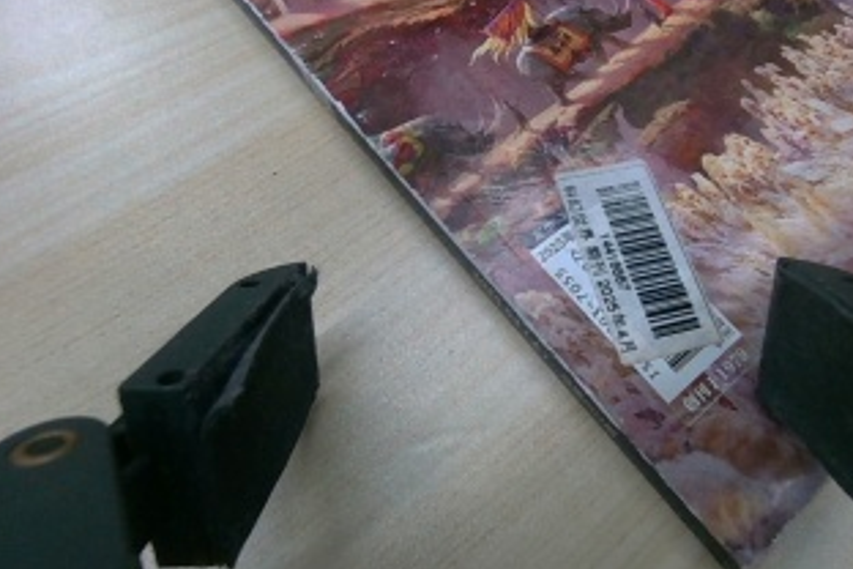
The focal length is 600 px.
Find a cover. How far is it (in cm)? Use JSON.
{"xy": [662, 105], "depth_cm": 12.8}
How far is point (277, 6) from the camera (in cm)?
13.5
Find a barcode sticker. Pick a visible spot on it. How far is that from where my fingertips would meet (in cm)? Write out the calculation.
Where the fingertips would meet: pixel (543, 291), depth ≈ 11.4 cm
Barcode sticker: pixel (652, 299), depth ≈ 10.6 cm
Forward = object depth - fingertip depth = 10.6 - 11.4 = -0.8 cm
Right of the fingertips ≈ 1.9 cm
Down from the fingertips ≈ 0.1 cm
Distance = √(forward² + right² + down²) = √((-0.8)² + 1.9² + 0.1²) = 2.1 cm
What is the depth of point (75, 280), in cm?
11.0
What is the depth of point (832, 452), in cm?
7.4
